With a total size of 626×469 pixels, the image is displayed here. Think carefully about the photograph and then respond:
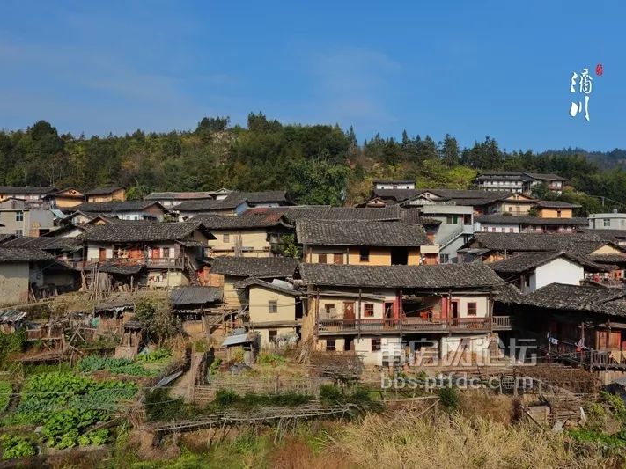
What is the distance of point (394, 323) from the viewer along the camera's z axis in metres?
25.2

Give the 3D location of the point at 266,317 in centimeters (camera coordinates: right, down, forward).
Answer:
(-269, 478, 2773)

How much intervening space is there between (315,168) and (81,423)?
5290 cm

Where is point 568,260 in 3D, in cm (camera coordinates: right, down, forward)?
(1562, 161, 2898)

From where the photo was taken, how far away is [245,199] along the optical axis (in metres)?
57.8

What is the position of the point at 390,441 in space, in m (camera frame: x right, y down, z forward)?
(2.71, 7.22, 16.65)

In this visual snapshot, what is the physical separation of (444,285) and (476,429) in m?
8.70

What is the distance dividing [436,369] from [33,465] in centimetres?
1740

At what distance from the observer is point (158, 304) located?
1119 inches

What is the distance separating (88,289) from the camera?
3448 cm

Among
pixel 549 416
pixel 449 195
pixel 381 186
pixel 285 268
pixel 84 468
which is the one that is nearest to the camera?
pixel 84 468

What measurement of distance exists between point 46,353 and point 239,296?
1121 cm

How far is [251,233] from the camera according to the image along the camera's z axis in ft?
138

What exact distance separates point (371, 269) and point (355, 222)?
16.9ft

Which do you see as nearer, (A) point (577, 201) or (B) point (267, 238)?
(B) point (267, 238)

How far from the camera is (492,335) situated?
2623 cm

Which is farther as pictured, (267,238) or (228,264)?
(267,238)

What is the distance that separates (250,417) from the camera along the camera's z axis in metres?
18.3

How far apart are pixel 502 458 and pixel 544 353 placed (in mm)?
11907

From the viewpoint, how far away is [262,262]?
33.2 m

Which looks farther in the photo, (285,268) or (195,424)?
(285,268)

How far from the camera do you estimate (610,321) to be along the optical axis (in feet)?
72.9

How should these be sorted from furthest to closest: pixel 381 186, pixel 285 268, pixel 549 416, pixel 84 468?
pixel 381 186
pixel 285 268
pixel 549 416
pixel 84 468
